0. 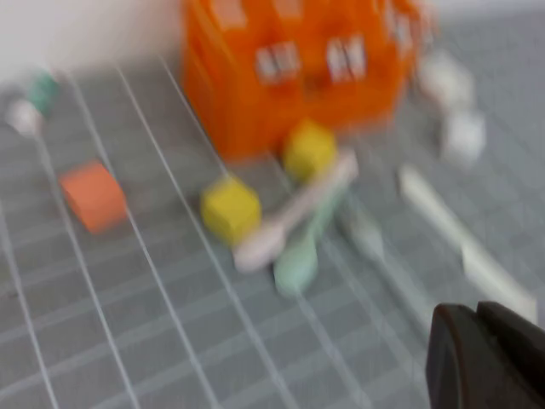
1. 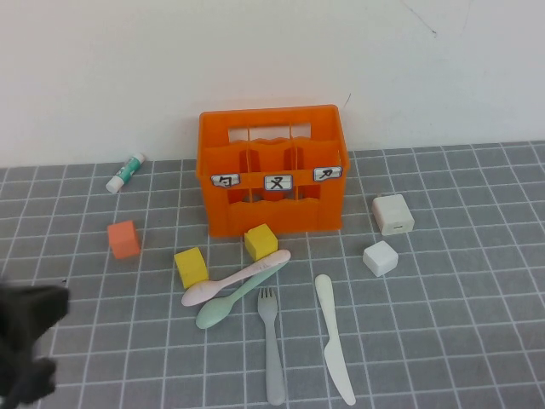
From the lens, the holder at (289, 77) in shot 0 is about 16.8 inches away.
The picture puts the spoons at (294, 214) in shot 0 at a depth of 18.0 inches.
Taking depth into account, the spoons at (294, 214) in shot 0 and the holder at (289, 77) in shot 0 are 4.7 inches apart.
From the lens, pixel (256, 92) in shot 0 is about 16.6 inches away.
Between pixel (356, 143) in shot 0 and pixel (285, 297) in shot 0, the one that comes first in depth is pixel (285, 297) in shot 0.
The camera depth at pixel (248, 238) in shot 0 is 16.9 inches.
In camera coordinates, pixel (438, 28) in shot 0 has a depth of 26.2 inches.
